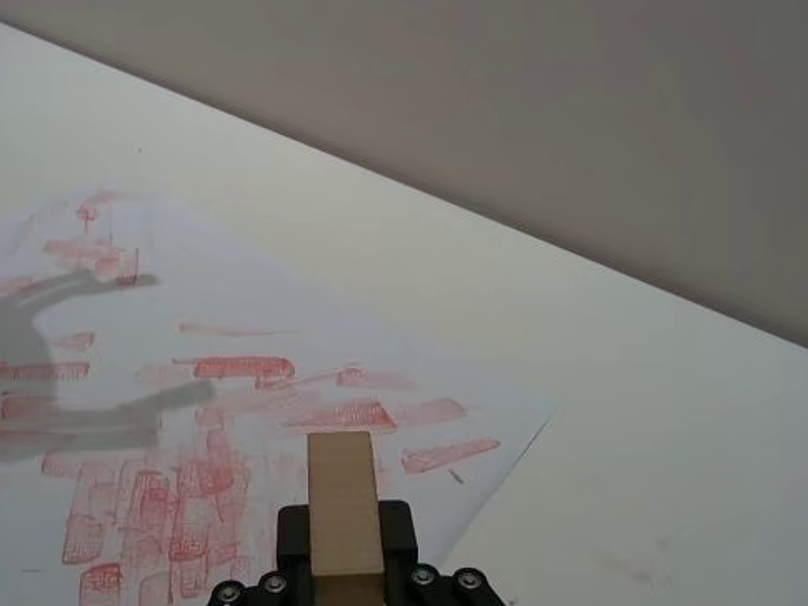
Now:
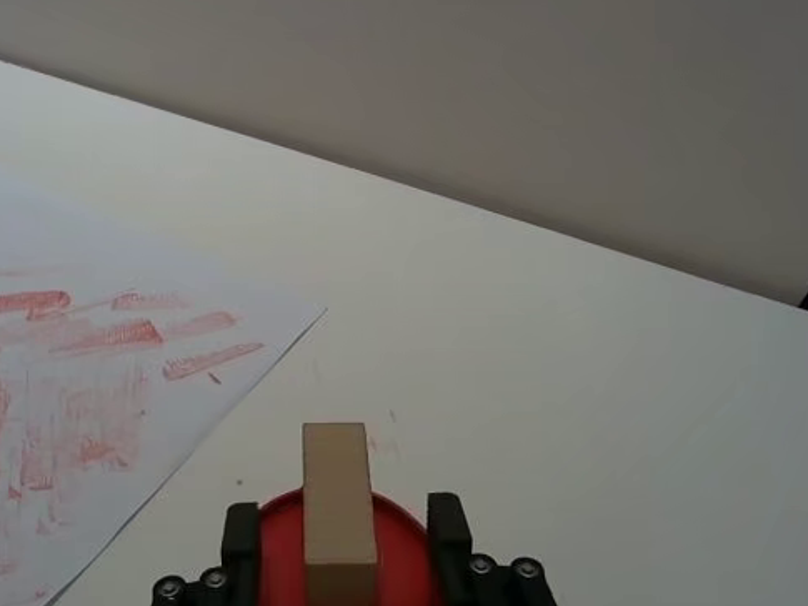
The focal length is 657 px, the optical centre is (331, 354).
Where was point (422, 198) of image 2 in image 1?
[635, 289]
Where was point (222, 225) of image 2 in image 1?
[435, 300]
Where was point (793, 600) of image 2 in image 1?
out of view
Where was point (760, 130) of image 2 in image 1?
out of view
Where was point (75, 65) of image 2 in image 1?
[268, 115]
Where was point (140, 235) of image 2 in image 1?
[354, 303]
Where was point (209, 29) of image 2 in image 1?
[419, 94]
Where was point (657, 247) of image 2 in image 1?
out of view
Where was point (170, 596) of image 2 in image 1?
on the gripper
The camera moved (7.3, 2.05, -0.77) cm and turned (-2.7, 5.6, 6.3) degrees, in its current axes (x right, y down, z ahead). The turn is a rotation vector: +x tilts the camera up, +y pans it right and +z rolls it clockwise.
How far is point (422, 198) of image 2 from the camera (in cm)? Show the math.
In image 1: (635, 289)
Lens distortion: small
Without the rotation = (635, 289) rotated by (2.7, -5.6, -6.3) degrees = (552, 232)
Parallax in x = 552 - 422 = 130 px
Pixels from centre = 552 - 331 = 221 px
Depth = (focal length * move right - pixels from centre * move ahead) / parallax = (657 * 7.3 - 221 * (-0.77)) / 130 = (4796.1 - (-170.17)) / 130 = 4966.27 / 130 = 38.2 cm
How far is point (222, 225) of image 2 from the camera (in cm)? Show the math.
In image 1: (435, 300)
Lens distortion: small
Without the rotation = (435, 300) rotated by (2.7, -5.6, -6.3) degrees = (362, 262)
Parallax in x = 362 - 222 = 140 px
Pixels from centre = 362 - 331 = 31 px
Depth = (focal length * move right - pixels from centre * move ahead) / parallax = (657 * 7.3 - 31 * (-0.77)) / 140 = (4796.1 - (-23.87)) / 140 = 4819.97 / 140 = 34.4 cm
